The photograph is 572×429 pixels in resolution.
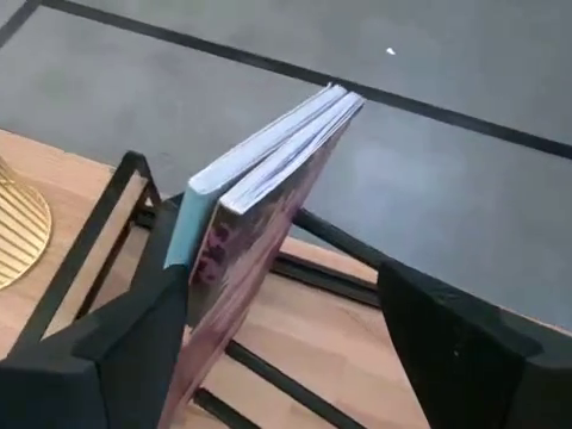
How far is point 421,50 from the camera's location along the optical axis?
5.459 feet

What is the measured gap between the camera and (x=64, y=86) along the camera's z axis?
52.86 inches

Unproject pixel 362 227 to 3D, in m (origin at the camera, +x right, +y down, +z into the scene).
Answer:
(0.245, 0.041, 1.274)

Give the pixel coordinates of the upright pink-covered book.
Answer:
(255, 203)

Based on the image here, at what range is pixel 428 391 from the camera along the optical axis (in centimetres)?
8.6

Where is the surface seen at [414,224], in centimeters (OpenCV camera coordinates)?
(41.6, 3.4, 130.3)

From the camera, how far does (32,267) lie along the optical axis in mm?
219

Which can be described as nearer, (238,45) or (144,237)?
(144,237)

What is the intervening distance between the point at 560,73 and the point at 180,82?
61.81 inches

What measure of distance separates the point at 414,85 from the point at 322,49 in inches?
15.53

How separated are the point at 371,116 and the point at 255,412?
4.281 feet

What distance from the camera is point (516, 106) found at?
159.3 centimetres

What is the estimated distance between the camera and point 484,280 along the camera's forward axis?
1.252 meters

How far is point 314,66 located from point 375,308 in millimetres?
1342

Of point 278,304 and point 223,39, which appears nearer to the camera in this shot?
point 278,304

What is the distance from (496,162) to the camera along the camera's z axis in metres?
1.457

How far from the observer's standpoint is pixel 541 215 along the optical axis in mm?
1381

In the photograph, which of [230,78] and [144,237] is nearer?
[144,237]
